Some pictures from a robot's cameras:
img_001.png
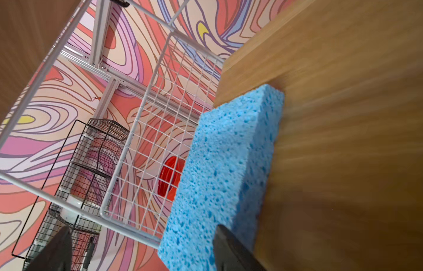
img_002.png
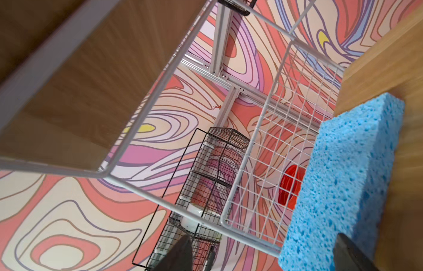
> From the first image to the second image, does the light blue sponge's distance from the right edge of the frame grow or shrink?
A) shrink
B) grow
A) shrink
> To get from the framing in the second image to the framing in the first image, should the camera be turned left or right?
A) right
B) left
A) right
